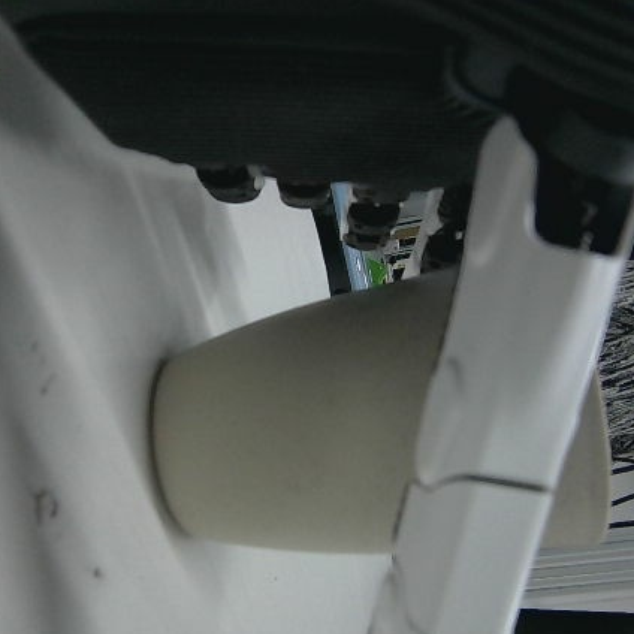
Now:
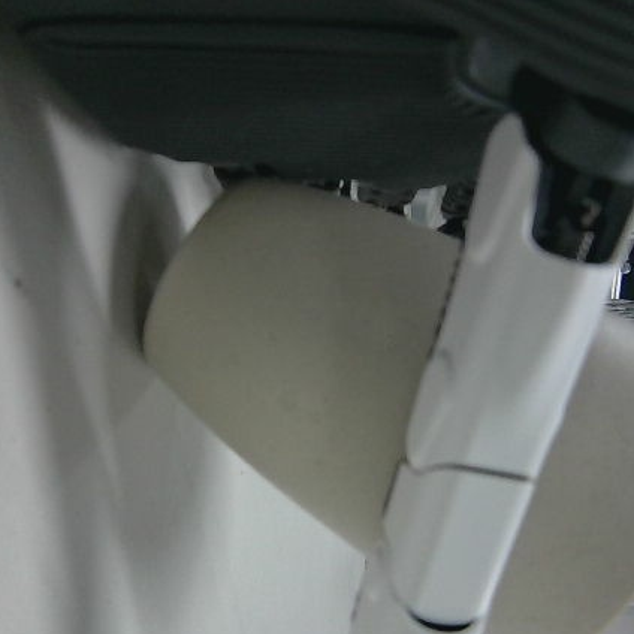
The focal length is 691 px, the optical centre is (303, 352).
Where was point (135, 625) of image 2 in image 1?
out of view
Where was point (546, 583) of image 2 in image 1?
out of view
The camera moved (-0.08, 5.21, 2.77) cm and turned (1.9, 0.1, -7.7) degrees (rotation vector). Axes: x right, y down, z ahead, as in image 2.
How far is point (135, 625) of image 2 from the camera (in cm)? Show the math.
Same point in image 1: out of view, so can't triangulate
Depth ≈ 15.5 cm
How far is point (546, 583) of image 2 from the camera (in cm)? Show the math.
Same point in image 1: out of view, so can't triangulate
Depth ≈ 10.8 cm
